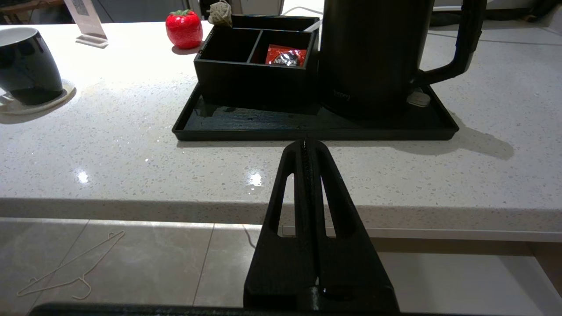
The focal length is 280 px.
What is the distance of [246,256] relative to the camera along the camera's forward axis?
1138mm

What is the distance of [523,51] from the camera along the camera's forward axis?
20.50 inches

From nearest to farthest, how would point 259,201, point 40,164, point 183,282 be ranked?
point 259,201, point 40,164, point 183,282

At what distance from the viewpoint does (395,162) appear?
0.323m

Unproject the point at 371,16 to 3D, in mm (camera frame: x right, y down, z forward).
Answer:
(94, -153, 297)

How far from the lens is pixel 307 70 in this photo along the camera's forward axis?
0.363 metres

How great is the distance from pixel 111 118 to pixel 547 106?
611 mm

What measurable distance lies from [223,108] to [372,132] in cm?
20.2

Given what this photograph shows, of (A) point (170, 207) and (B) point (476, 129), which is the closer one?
(A) point (170, 207)

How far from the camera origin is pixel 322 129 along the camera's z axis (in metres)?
0.340

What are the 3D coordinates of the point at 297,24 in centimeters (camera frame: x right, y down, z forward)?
(2.2, -21.4, 44.2)

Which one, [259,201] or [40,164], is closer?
[259,201]

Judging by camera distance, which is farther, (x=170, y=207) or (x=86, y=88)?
(x=86, y=88)

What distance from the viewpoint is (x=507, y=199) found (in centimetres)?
28.3

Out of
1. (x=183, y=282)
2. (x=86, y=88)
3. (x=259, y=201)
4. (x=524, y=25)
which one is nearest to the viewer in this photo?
(x=259, y=201)

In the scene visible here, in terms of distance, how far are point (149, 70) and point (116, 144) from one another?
198 millimetres

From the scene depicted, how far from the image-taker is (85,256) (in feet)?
3.815

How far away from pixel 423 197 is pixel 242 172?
0.624 feet

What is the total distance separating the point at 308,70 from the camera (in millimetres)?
371

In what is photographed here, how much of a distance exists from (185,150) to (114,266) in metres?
1.073

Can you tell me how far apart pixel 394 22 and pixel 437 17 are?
1.391ft

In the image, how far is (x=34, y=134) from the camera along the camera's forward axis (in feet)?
1.204

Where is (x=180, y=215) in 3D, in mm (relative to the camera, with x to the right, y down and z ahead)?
(-104, 55, 287)
